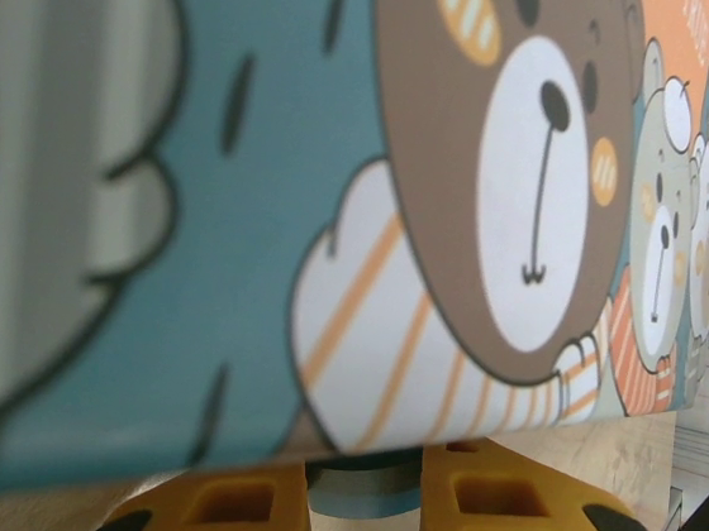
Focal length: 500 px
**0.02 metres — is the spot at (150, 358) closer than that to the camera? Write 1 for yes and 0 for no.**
0

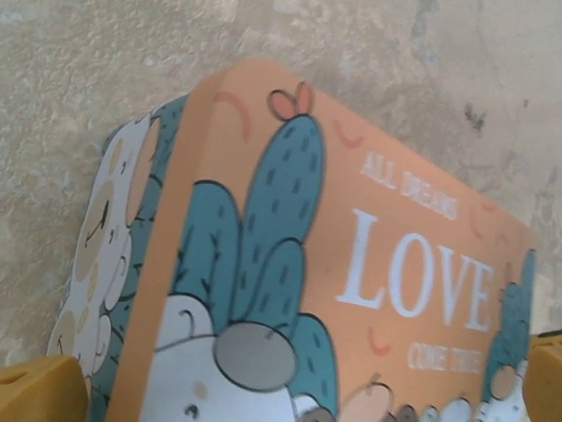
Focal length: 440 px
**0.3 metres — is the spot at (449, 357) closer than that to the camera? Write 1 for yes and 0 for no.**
1

